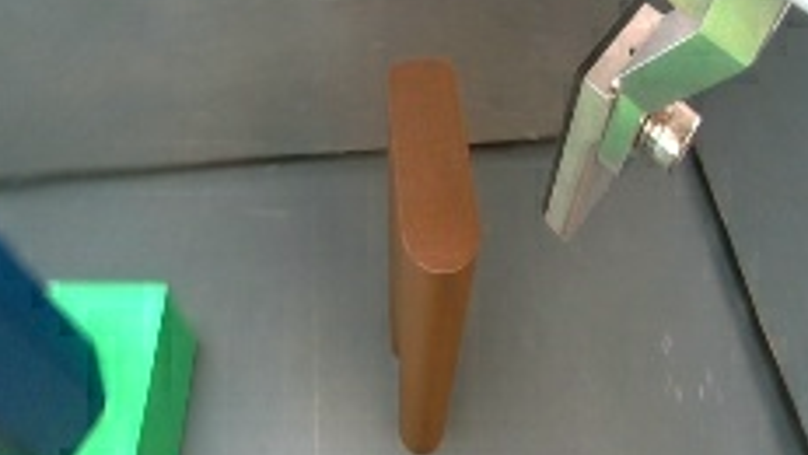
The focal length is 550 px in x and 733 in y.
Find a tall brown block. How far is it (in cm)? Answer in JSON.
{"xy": [435, 222], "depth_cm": 16.3}
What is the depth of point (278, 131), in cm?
34.4
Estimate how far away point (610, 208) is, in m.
0.348
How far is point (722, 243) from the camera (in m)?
0.338
